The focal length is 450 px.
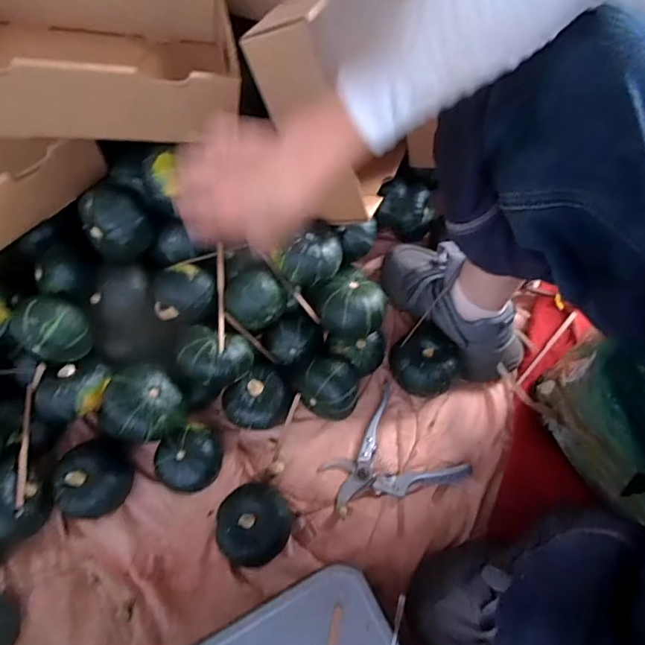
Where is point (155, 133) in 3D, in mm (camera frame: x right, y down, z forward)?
(-200, -226, 533)

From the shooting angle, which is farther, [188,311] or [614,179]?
[188,311]

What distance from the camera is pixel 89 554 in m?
0.564

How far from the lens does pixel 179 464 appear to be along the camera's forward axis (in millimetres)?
569

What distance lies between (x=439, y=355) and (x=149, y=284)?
40.5cm

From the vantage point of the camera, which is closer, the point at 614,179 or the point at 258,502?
the point at 614,179

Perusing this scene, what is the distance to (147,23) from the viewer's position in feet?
2.088

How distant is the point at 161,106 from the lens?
505 mm

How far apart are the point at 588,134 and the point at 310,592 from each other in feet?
1.569

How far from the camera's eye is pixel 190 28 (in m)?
0.654

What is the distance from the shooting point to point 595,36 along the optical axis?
11.01 inches

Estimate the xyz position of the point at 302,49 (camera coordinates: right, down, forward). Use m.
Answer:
(-0.022, -0.289, 0.471)

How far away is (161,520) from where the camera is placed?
58.4cm

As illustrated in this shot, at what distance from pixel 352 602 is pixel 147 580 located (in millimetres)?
264

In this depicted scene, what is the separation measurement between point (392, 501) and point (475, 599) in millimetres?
152

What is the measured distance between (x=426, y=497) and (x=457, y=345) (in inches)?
8.41

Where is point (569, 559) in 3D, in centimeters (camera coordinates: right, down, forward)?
(18.2, 17.5, 32.8)

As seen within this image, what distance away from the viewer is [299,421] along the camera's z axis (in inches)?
25.42

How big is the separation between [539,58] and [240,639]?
0.555m

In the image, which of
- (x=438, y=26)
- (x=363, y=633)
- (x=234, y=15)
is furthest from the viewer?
(x=234, y=15)

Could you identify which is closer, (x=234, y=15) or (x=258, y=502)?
(x=258, y=502)

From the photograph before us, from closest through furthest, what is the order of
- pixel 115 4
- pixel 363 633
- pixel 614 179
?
pixel 614 179, pixel 363 633, pixel 115 4

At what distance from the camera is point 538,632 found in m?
0.283
